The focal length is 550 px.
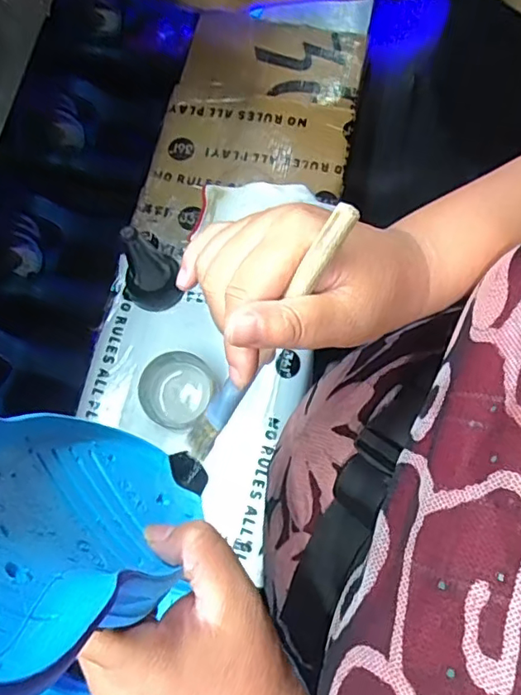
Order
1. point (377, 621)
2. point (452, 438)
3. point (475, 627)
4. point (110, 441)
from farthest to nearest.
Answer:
point (110, 441) → point (452, 438) → point (377, 621) → point (475, 627)

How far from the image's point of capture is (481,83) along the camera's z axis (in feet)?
2.276

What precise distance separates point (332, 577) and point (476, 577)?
0.151 m

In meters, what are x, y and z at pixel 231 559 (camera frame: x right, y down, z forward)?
(-0.013, 0.096, 0.246)

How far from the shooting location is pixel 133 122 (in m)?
0.835

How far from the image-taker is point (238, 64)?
2.468ft

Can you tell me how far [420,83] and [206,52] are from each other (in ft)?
1.112

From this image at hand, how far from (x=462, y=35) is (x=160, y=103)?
449 mm

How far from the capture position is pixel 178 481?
11.94 inches

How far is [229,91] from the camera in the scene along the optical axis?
0.754 metres

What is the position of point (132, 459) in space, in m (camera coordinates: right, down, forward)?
(-0.067, 0.059, 0.286)

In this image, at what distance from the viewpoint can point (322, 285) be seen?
0.245 metres

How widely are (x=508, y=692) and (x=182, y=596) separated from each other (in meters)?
0.138

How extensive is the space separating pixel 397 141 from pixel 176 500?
67.2 cm

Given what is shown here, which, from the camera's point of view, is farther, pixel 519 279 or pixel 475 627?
pixel 519 279

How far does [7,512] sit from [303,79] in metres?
0.730

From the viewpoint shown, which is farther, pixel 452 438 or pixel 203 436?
pixel 203 436

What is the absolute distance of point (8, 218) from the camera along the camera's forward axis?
2.323ft

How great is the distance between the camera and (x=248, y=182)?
699 millimetres

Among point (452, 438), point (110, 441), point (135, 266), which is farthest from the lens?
point (135, 266)

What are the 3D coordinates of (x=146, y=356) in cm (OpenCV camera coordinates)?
(-13.5, 1.0, 64.6)

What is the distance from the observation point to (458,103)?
740 millimetres

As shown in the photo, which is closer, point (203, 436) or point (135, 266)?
point (203, 436)
